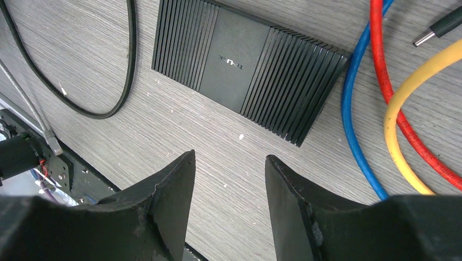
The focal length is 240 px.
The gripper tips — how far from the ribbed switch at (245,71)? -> About 0.06 m.
